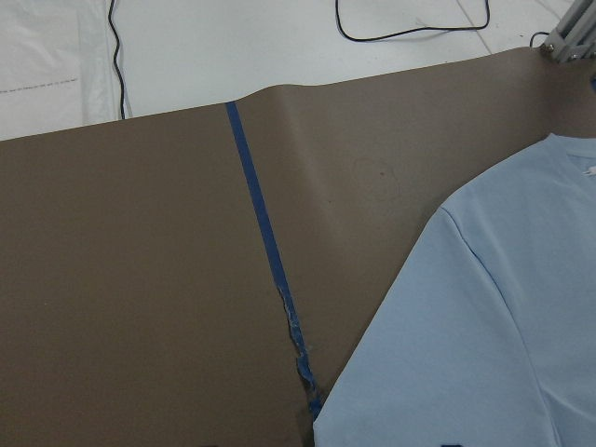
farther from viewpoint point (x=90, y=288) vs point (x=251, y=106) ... point (x=251, y=106)
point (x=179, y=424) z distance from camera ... 30.7 centimetres
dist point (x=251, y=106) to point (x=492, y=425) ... 34.5 centimetres
